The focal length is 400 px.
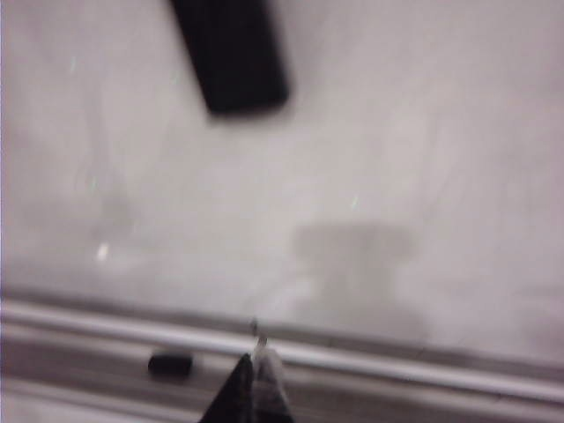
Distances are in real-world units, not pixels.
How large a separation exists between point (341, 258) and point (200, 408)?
0.511 feet

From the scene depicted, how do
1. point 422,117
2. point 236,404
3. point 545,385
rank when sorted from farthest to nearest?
point 545,385, point 422,117, point 236,404

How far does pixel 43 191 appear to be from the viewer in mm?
310

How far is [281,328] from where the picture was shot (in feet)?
1.092

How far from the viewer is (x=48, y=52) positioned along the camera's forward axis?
262 mm

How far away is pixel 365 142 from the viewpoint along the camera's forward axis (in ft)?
0.826

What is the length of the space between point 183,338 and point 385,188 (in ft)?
0.713

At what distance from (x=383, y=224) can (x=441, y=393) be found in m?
0.154

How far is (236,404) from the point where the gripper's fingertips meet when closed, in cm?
1.7

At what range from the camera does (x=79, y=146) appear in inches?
11.35

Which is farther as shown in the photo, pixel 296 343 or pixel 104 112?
pixel 296 343

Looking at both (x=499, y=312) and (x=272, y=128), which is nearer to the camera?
(x=272, y=128)

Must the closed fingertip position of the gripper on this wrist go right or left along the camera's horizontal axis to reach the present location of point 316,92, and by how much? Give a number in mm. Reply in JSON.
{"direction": "right", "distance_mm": 27}

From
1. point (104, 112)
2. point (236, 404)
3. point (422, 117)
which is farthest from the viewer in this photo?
point (104, 112)

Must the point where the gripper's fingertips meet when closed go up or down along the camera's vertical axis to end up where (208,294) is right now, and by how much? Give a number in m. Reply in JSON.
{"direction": "down", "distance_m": 0.032}

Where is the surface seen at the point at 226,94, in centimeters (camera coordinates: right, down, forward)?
(-3.4, -6.6, 22.8)

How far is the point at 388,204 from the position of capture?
26.7 cm

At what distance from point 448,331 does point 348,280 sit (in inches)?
3.38

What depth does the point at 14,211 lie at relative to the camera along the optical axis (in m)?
0.324

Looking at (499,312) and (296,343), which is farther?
(296,343)

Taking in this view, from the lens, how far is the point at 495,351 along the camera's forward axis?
1.004ft

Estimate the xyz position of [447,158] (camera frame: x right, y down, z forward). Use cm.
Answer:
(9.9, -3.2, 24.7)

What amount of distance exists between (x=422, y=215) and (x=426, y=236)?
0.65 inches

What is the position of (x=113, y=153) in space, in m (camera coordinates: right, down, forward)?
(-0.124, -0.040, 0.286)

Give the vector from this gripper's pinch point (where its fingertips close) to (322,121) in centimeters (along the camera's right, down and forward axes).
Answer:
(3.1, -9.3, 15.4)

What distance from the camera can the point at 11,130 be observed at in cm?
29.1

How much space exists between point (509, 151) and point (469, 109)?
3.6 cm
